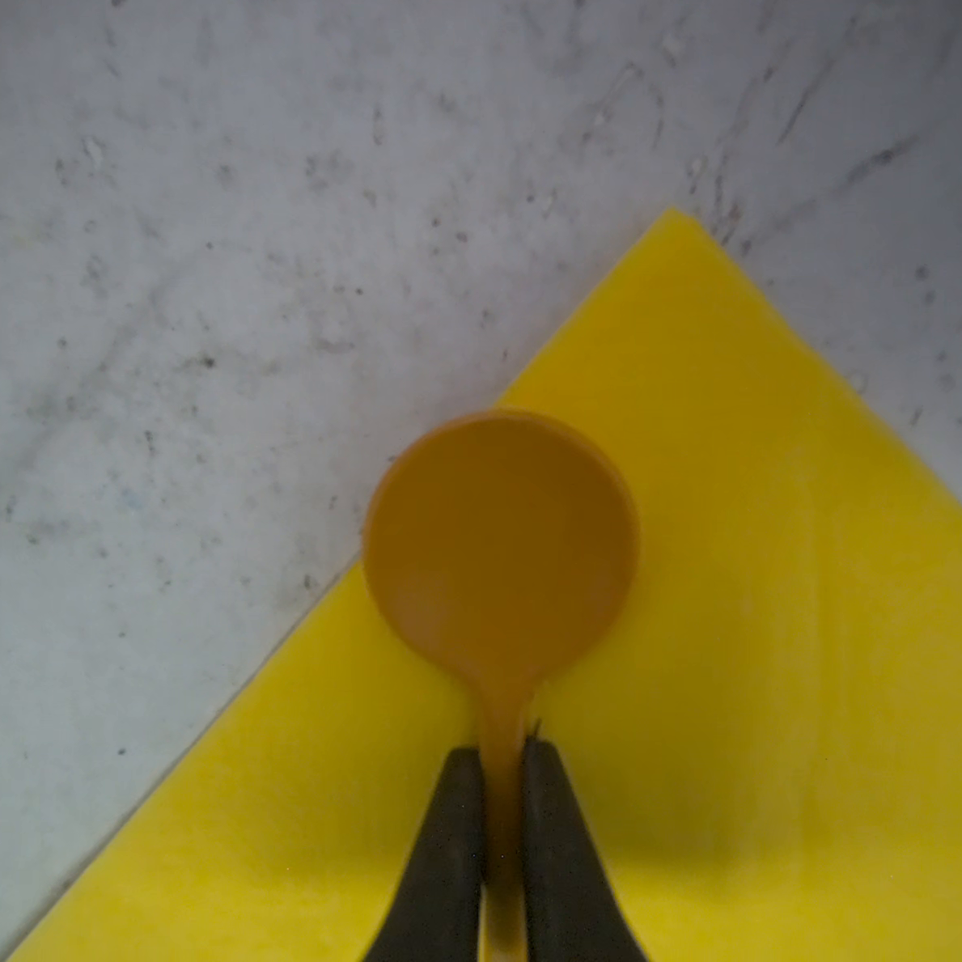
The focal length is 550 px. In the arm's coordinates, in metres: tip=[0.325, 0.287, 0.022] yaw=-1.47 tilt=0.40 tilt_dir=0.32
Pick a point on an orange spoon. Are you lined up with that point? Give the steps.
Orange spoon: pixel (503, 511)
Where the gripper would land: (490, 764)
Error right in the image ≈ 0.002 m
Error up in the image ≈ 0.044 m
Image right, in the arm's axes = (cos(yaw), sin(yaw)) = (cos(-1.47), sin(-1.47)) = (0.101, -0.995)
Image up, in the arm's axes = (-sin(yaw), cos(yaw)) = (0.995, 0.101)
Move = error right × image right + error up × image up = 0.002 × (0.101, -0.995) + 0.044 × (0.995, 0.101) = (0.044, 0.002) m
Goal = tip + move = (0.325, 0.287) + (0.044, 0.002) = (0.369, 0.289) m
Length of the move = √(0.044² + 0.002²) = 0.044 m
Lined up (within 0.02 m)? 0.044 ≥ 0.02, so no
